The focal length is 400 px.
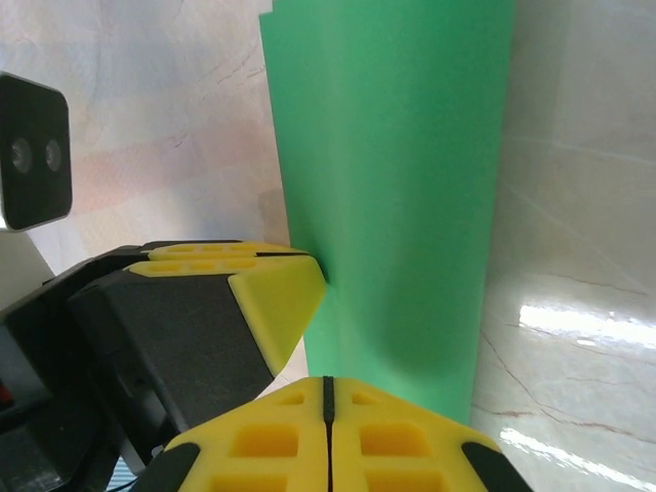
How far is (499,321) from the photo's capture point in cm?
11.0

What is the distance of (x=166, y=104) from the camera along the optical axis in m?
0.186

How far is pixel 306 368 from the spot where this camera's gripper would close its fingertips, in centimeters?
10.0

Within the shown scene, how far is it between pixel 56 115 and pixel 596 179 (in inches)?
6.21

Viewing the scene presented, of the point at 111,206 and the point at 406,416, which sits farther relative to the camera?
the point at 111,206

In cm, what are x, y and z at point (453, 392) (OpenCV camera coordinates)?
(4.0, 4.4, 12.3)

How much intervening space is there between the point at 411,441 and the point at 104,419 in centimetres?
9.9

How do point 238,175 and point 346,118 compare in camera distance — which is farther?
point 238,175

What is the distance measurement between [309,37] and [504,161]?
0.207 ft

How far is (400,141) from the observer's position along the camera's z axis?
9.6 cm

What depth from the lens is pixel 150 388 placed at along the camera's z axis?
124mm

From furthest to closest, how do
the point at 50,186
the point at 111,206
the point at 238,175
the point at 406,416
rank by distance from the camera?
1. the point at 111,206
2. the point at 238,175
3. the point at 50,186
4. the point at 406,416

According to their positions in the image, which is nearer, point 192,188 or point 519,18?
point 519,18

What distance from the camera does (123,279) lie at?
0.384 ft

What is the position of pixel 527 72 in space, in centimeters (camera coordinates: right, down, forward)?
(4.3, -3.7, 8.3)

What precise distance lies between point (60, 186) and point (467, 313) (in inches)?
5.42

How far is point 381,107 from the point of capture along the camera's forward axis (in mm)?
95

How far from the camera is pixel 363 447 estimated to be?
7.0 cm

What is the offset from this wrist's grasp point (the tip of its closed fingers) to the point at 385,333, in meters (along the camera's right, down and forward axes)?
(0.017, -0.009, 0.029)

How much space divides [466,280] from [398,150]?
39 mm

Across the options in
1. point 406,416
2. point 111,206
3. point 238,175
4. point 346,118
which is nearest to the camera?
point 406,416

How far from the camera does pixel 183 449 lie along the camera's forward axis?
62 millimetres

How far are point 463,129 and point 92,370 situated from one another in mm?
123

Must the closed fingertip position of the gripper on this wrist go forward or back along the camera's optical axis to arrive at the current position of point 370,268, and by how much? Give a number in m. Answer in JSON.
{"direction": "forward", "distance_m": 0.023}

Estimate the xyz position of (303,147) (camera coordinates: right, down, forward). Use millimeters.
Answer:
(-6, -33, 132)

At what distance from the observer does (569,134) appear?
3.25 inches

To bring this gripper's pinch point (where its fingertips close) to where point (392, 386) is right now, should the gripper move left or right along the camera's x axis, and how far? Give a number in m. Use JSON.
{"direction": "right", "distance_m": 0.020}
